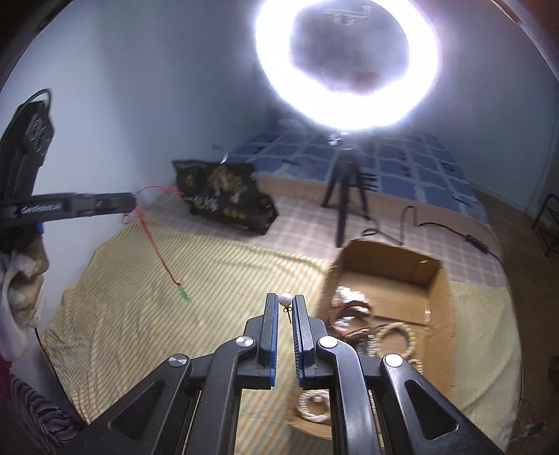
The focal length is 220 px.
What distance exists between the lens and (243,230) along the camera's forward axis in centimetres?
44.7

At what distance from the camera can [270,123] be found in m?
1.070

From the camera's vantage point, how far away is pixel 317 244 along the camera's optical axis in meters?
0.403

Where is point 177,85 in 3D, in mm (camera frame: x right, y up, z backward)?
(-336, 511, -497)

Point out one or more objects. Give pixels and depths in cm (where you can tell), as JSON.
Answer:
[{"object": "striped cloth", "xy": [146, 298], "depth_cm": 33.4}, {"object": "white pearl earring", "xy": [285, 300]}, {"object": "small green charm", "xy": [184, 295], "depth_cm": 33.6}]

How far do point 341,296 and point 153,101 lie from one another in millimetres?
700

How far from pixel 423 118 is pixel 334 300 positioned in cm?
152.9

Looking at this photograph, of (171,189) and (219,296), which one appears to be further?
(171,189)

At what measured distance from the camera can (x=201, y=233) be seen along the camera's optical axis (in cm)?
44.9

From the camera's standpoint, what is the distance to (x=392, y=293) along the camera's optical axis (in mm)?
300

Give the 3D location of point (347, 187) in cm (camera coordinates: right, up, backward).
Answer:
(11.6, 9.8, -35.8)

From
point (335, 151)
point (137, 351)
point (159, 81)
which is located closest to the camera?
point (137, 351)

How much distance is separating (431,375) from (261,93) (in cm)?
122.6

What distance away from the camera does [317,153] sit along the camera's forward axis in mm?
752

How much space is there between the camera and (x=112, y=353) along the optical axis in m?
0.250

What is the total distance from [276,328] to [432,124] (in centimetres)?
168.5

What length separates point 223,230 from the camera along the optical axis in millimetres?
450

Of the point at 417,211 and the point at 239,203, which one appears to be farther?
the point at 417,211
